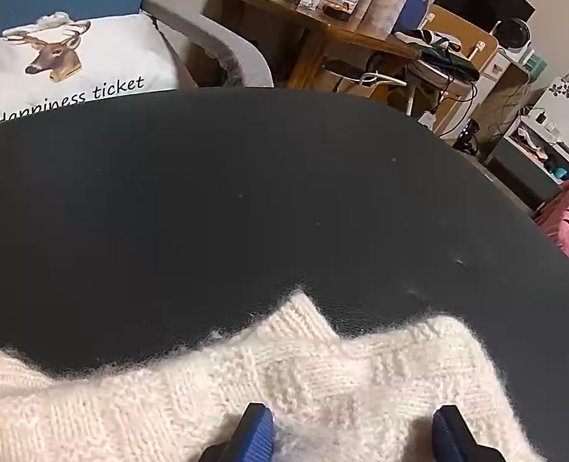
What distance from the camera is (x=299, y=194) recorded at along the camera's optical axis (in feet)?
1.000

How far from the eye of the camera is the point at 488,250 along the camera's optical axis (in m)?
0.347

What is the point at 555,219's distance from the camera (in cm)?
96.1

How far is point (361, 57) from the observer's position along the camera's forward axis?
4.277 feet

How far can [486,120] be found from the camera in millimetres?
2405

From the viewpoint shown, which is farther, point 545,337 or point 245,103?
point 245,103

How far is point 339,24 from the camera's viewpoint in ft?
3.289

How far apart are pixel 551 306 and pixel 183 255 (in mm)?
354

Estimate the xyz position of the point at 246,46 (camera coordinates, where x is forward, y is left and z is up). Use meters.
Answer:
(0.630, 0.080, 0.336)

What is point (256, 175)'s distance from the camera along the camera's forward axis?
1.008ft

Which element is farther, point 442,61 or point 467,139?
point 467,139

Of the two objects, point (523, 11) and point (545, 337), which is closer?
point (545, 337)

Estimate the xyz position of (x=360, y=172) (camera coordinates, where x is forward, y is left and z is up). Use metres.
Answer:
(0.367, -0.073, 0.059)

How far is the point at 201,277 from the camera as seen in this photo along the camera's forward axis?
0.214m

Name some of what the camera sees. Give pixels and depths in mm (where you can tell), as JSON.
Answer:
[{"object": "round black table", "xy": [176, 221], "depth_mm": 242}, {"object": "cluttered wooden desk", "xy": [336, 18]}, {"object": "deer cushion", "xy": [52, 67]}]

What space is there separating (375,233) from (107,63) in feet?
1.984

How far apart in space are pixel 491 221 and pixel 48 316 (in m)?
0.438

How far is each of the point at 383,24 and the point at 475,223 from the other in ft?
4.399
